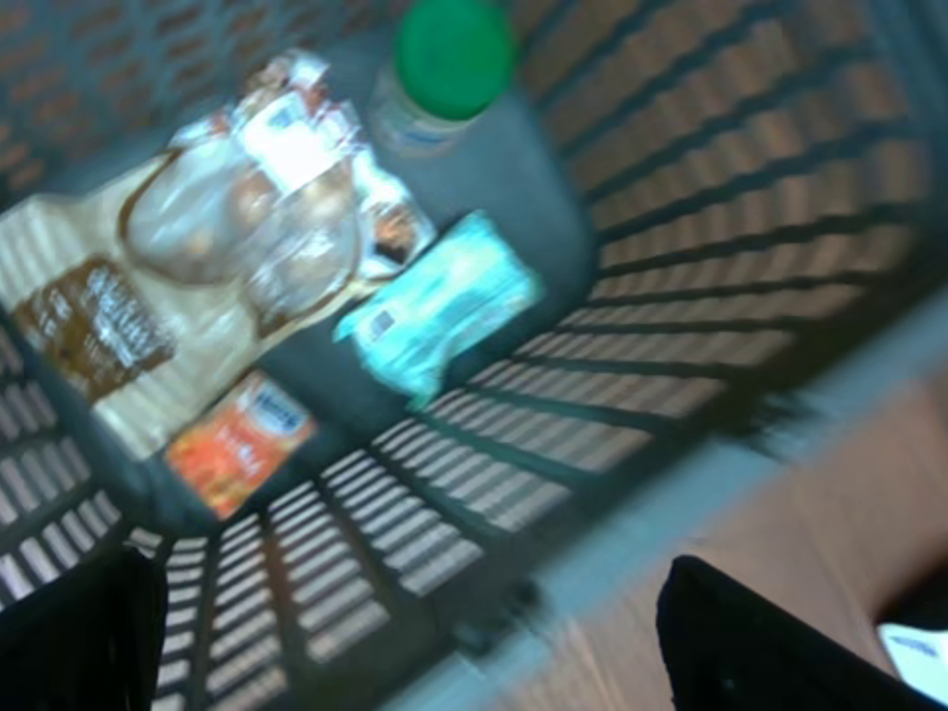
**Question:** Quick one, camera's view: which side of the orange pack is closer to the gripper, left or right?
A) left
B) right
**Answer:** B) right

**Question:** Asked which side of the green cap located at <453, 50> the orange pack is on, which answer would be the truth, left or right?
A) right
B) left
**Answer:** B) left

